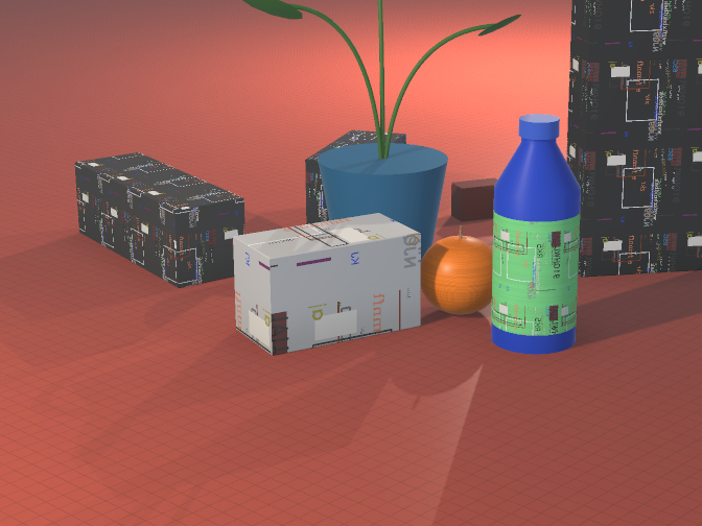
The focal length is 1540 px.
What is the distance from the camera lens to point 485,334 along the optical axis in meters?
1.208

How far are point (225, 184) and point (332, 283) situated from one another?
49.8 centimetres

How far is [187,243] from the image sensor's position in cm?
131.5

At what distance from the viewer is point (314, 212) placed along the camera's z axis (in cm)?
145.2

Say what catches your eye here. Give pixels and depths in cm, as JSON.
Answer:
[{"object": "box", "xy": [327, 282], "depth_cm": 117.4}, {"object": "block", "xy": [472, 199], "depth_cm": 150.2}, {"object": "bottle", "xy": [536, 244], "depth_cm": 114.0}]

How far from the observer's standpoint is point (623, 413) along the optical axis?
1058 millimetres

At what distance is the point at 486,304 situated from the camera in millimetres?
1238

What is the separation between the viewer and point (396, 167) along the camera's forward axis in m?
1.303

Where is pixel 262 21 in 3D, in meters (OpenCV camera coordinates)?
(-0.154, -0.423, 2.694)

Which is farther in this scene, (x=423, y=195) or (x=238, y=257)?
(x=423, y=195)

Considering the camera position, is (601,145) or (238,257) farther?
(601,145)

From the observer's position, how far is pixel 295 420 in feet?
3.458

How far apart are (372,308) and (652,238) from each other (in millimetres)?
287

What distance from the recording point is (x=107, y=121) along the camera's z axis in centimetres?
194.5

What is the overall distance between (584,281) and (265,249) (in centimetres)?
31.5

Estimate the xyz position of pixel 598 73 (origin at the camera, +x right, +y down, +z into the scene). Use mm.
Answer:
(206, -158, 1285)

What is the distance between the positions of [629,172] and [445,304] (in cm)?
21.4
